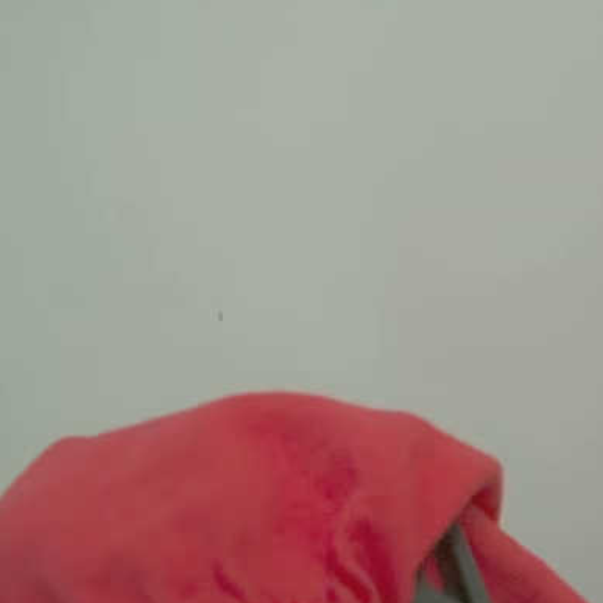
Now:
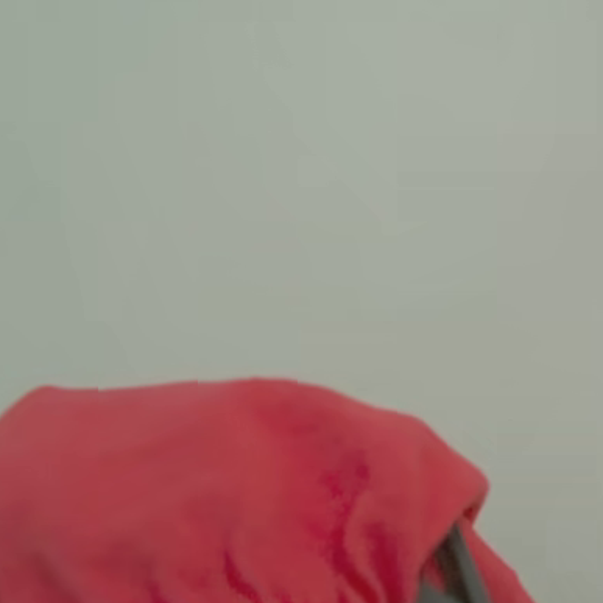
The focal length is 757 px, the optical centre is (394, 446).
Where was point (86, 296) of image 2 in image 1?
[382, 331]
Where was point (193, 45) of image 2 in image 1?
[425, 133]
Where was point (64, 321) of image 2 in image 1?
[370, 352]
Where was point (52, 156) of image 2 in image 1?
[345, 236]
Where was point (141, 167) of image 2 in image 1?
[404, 228]
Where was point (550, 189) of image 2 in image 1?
out of view
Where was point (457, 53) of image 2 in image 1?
out of view
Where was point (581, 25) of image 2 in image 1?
out of view
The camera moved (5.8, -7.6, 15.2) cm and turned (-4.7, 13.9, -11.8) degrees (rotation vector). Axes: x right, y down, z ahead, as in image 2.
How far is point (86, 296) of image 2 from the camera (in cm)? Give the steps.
In image 1: (382, 331)
Lens distortion: small
Without the rotation = (382, 331) rotated by (4.7, -13.9, 11.8) degrees = (225, 243)
Shift in x = 225 - 86 = 139 px
Pixels from centre = 225 - 394 = -169 px
Depth = (focal length * move right - pixels from centre * move ahead) / shift = (757 * 5.8 - (-169) * 15.2) / 139 = (4390.6 - (-2568.8)) / 139 = 6959.4 / 139 = 50.1 cm
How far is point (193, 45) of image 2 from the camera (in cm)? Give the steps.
In image 1: (425, 133)
Lens distortion: small
Without the rotation = (425, 133) rotated by (4.7, -13.9, 11.8) degrees = (312, 49)
Shift in x = 312 - 193 = 119 px
Pixels from centre = 312 - 394 = -82 px
Depth = (focal length * move right - pixels from centre * move ahead) / shift = (757 * 5.8 - (-82) * 15.2) / 119 = (4390.6 - (-1246.4)) / 119 = 5637 / 119 = 47.4 cm
